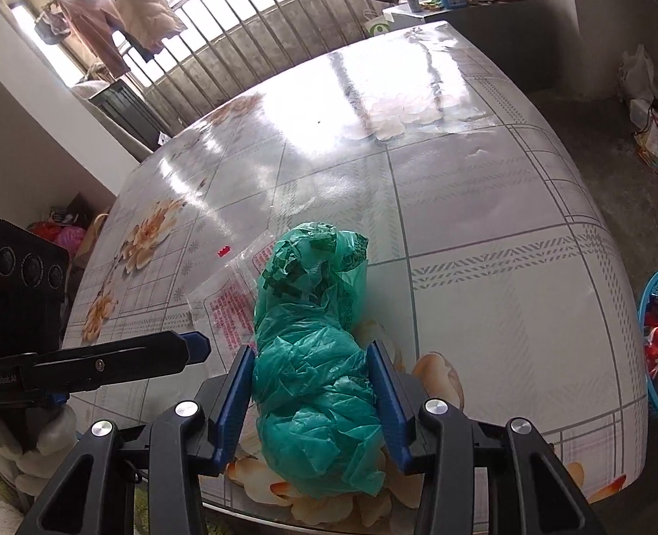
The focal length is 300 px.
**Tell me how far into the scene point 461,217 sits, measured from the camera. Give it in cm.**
About 16.2 cm

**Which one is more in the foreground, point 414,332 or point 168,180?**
Point 414,332

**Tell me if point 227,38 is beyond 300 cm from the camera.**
No

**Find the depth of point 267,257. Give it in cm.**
About 21.0 cm

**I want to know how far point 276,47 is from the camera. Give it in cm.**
About 182.6 cm

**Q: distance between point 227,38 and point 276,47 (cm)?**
About 39.8 cm

